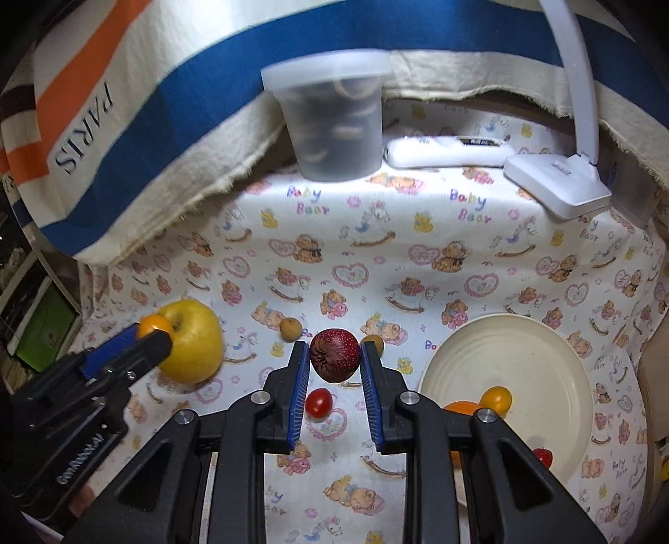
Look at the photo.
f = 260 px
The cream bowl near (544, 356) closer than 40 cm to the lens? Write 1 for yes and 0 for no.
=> 1
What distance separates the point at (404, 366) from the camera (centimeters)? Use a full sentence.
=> The camera is separated from the point at (404, 366) by 23.6 cm.
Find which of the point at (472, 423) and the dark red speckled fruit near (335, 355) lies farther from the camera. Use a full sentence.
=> In this photo, of the point at (472, 423) and the dark red speckled fruit near (335, 355), the more distant one is the dark red speckled fruit near (335, 355).
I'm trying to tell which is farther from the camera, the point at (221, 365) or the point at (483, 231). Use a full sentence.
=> Between the point at (221, 365) and the point at (483, 231), the one lying at greater depth is the point at (221, 365).
